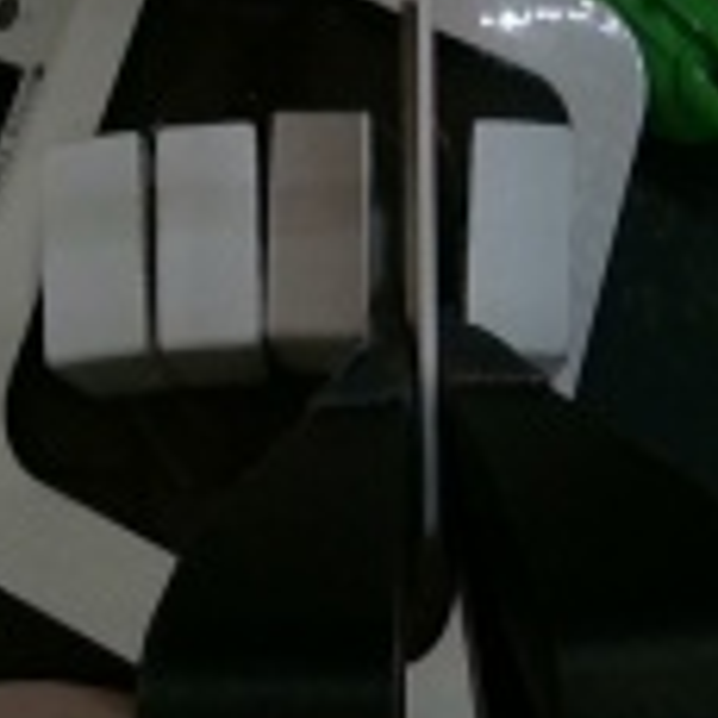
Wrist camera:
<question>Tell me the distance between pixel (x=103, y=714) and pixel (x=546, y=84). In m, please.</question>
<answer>They're about 0.161 m apart.</answer>
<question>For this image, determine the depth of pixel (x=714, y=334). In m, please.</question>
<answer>Roughly 0.267 m.</answer>
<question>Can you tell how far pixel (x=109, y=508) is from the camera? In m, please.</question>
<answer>Roughly 0.241 m from the viewpoint.</answer>
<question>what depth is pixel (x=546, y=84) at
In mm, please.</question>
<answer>Around 241 mm.</answer>
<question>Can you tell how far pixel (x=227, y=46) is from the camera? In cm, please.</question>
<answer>I'd say 25.0 cm.</answer>
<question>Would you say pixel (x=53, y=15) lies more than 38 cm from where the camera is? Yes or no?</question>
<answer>No.</answer>
